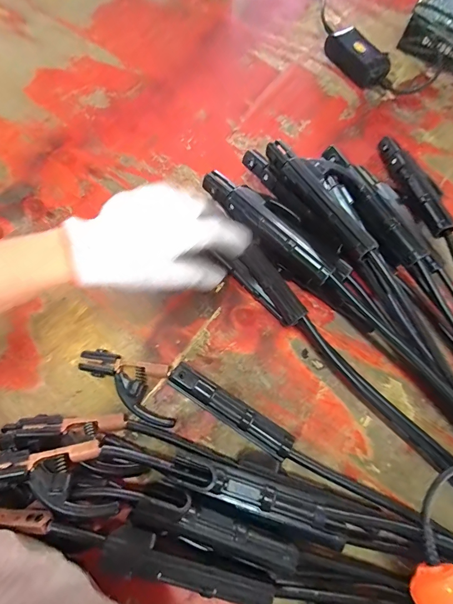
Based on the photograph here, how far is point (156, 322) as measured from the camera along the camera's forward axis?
44.5cm

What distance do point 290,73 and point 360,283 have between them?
468 millimetres

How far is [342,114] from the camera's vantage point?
2.017ft

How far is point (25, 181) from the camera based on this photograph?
1.712 feet

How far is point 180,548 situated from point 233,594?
0.06 meters

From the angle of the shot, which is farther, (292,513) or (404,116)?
(404,116)

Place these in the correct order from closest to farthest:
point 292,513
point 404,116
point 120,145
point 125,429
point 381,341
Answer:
1. point 292,513
2. point 125,429
3. point 381,341
4. point 120,145
5. point 404,116

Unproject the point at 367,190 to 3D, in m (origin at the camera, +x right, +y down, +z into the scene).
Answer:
(0.185, -0.146, 0.447)

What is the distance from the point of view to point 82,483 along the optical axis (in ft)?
1.08

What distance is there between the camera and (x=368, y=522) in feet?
1.14

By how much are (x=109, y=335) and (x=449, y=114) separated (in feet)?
2.36

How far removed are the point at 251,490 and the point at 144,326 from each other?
228 millimetres

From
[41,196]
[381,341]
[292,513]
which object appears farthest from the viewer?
[41,196]

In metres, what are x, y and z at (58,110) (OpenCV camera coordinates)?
(-0.291, -0.332, 0.590)

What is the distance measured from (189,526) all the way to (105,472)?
0.320ft

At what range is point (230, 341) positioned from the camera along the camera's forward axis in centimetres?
44.2

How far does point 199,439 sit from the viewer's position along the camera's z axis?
1.295 ft

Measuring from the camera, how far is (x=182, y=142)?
56.8 centimetres

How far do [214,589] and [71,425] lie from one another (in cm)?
20.6

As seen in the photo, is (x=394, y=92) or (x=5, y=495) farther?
(x=394, y=92)

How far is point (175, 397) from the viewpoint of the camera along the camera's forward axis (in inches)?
16.19

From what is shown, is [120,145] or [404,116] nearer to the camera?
[120,145]

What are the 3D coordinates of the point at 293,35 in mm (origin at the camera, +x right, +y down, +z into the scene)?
(139, -553, 709)
